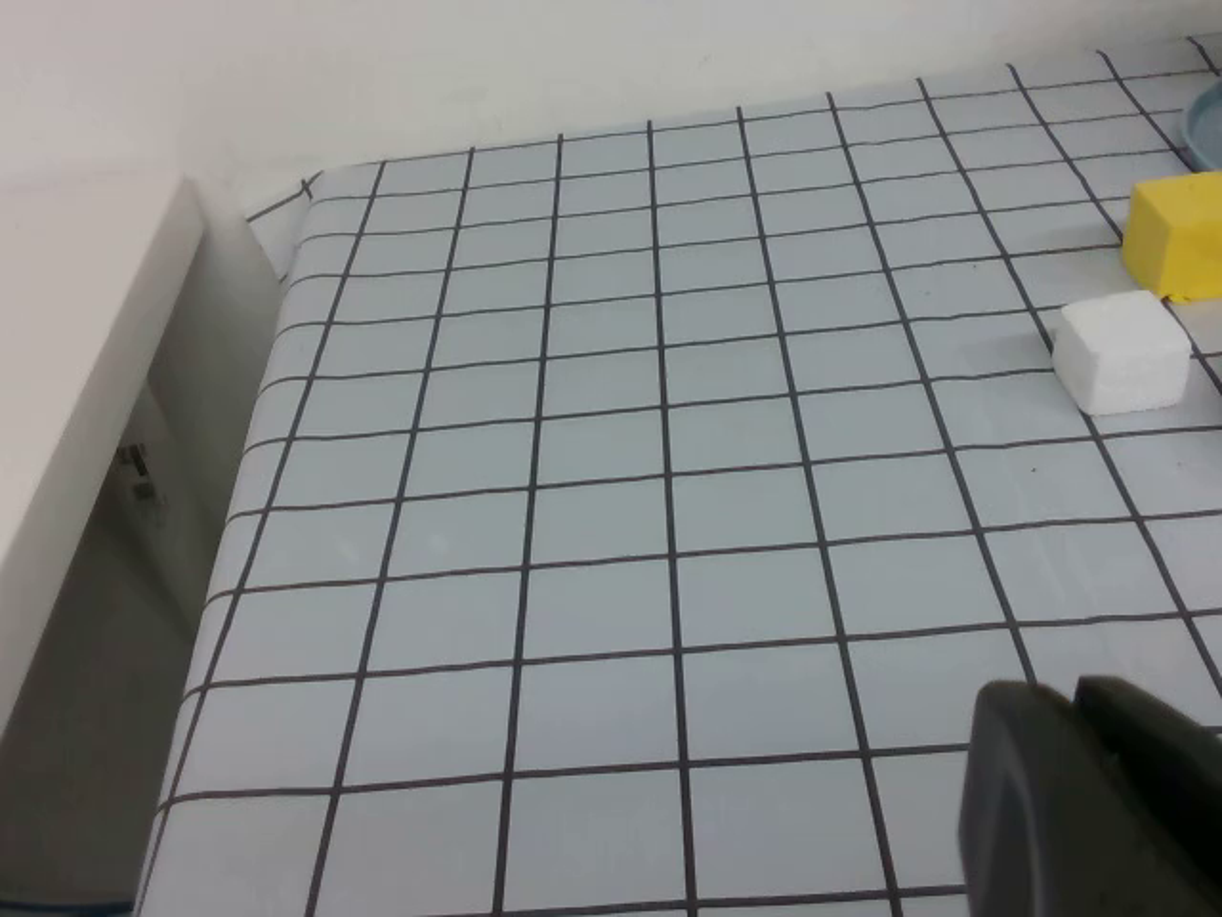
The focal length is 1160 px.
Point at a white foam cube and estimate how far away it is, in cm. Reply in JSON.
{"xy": [1121, 348], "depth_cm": 38.2}
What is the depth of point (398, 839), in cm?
30.4
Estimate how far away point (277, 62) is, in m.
0.600
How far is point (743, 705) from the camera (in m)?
0.324
